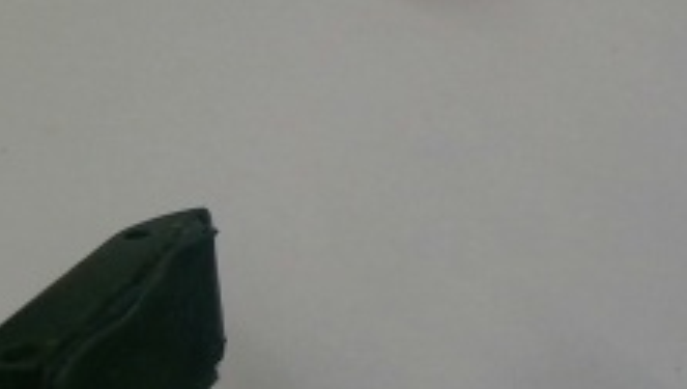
Q1. Need depth of the spot at x=517, y=82 from the camera. Answer in meters.
A1. 0.242 m.

Q2. Which lies at the greater depth: the spot at x=355, y=210 or the spot at x=635, y=101?
A2. The spot at x=635, y=101.

Q3. So how far away from us is the spot at x=380, y=262 in this picture, in meters?
A3. 0.173 m.

Q4. I want the one farther from the camera, the spot at x=69, y=322 or the spot at x=467, y=144.
A4. The spot at x=467, y=144.

Q5. Give me the direct distance from the spot at x=517, y=82 to the spot at x=355, y=210. Answer in meters.
A5. 0.094 m.

Q6. Any idea how far the spot at x=69, y=322 is from the spot at x=635, y=101, in meters?
A6. 0.228 m.

Q7. Estimate how far from the lens the spot at x=645, y=172 is. Answer in meters.
A7. 0.214 m.

